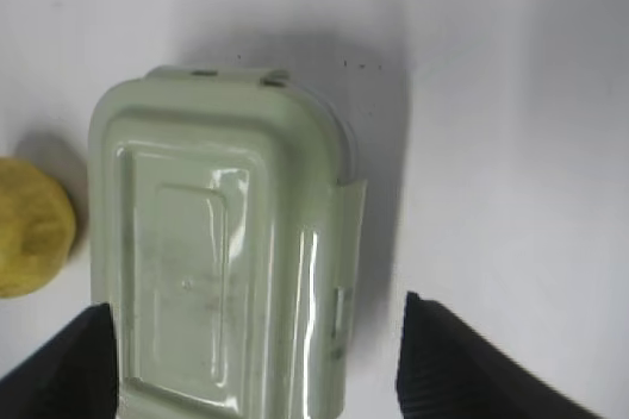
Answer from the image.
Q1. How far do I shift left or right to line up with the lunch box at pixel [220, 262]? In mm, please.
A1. Probably 11 mm to the left.

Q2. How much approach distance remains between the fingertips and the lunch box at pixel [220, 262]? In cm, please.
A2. That'd be 7.3 cm.

